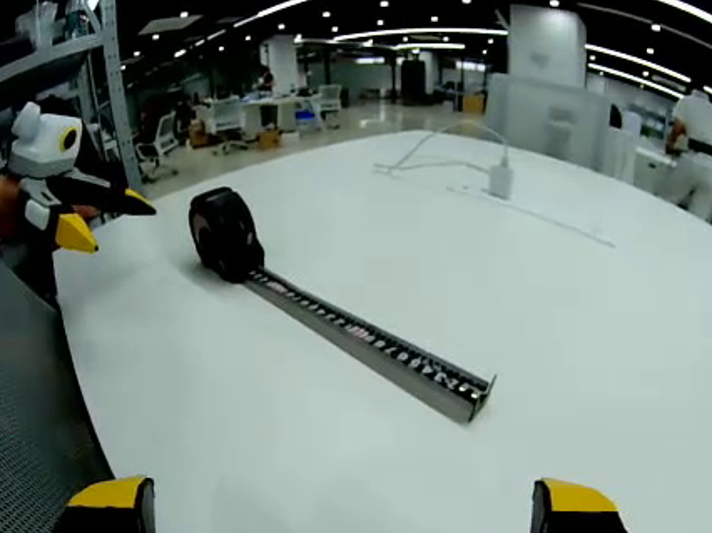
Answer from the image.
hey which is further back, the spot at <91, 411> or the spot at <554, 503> The spot at <91, 411>.
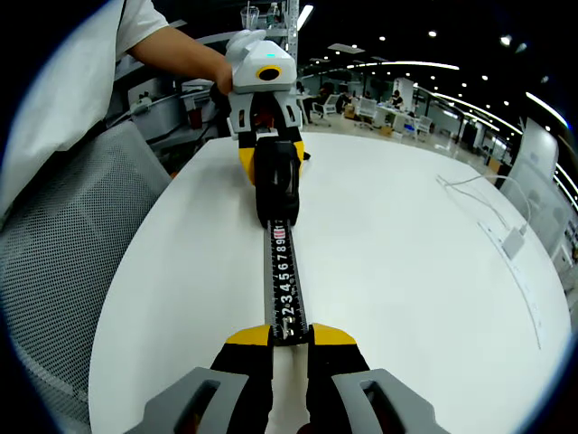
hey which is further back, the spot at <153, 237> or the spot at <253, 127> The spot at <253, 127>.
